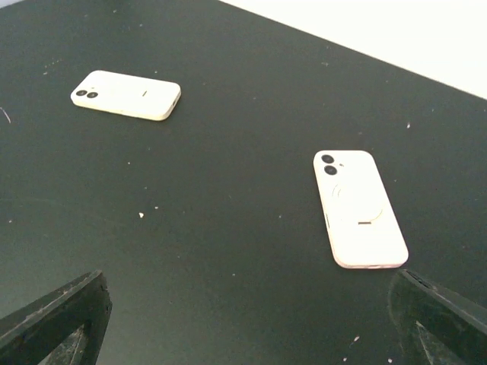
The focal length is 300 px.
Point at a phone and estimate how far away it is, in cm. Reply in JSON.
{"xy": [362, 227], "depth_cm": 31.4}
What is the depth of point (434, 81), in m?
0.490
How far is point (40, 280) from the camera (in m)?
0.283
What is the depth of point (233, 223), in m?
0.326
